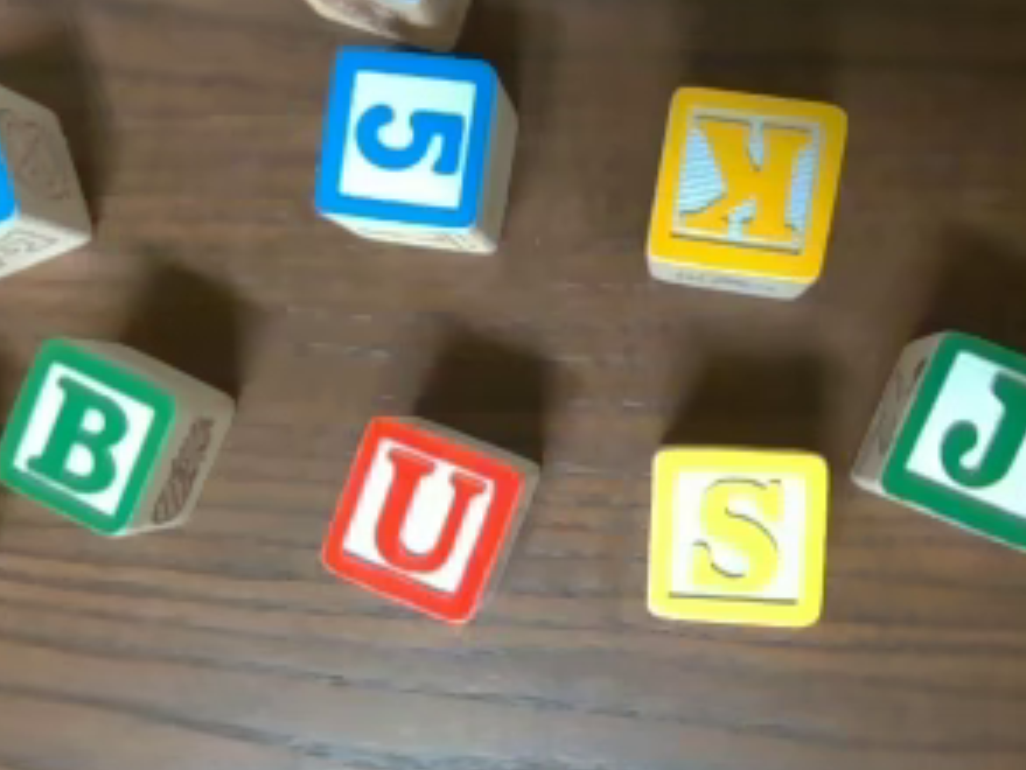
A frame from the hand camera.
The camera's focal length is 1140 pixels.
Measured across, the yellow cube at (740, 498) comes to 1.2 in.
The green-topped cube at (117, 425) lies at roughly 8.4 in from the camera.
